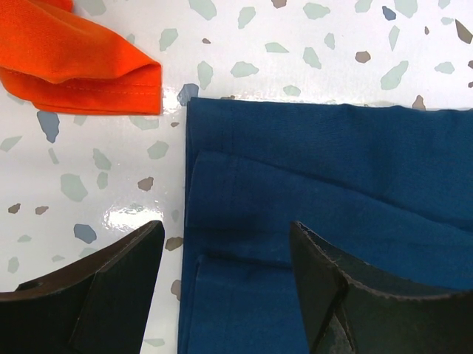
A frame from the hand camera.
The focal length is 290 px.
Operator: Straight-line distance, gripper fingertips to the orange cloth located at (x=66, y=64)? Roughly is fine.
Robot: 11 centimeters
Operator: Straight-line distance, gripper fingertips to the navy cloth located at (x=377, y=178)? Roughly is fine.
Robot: 11 centimeters
